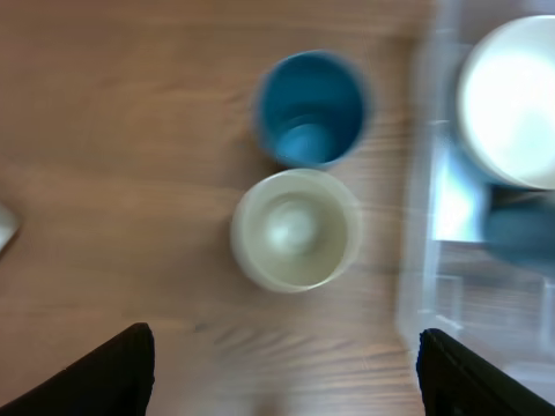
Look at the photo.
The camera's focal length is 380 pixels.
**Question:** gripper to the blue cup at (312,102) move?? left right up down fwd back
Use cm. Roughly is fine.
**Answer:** 2 centimeters to the right, 0 centimeters up, 33 centimeters forward

